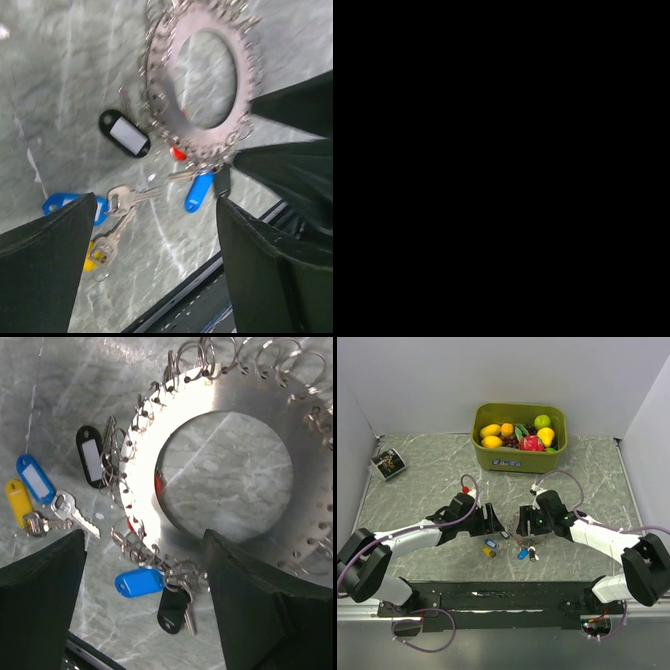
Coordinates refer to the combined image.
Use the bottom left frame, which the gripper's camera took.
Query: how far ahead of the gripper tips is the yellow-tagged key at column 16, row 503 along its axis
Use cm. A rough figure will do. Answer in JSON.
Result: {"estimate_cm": 8}
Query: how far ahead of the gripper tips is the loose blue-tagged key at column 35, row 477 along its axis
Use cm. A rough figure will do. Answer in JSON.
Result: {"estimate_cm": 8}
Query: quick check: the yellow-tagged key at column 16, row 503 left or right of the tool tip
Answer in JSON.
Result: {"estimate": "left"}
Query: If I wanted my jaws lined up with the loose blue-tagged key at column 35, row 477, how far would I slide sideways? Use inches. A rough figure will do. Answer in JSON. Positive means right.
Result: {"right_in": -4}
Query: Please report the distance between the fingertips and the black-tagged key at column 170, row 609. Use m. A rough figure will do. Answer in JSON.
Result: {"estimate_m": 0.09}
